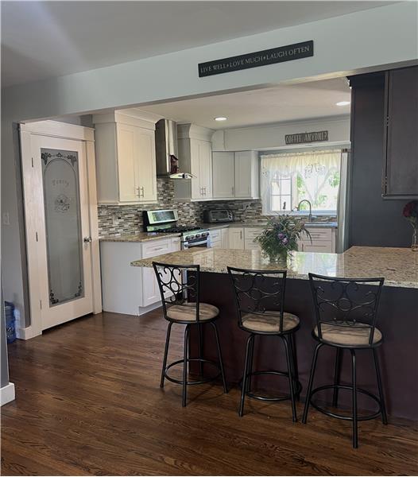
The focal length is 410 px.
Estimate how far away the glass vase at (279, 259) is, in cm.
289.1
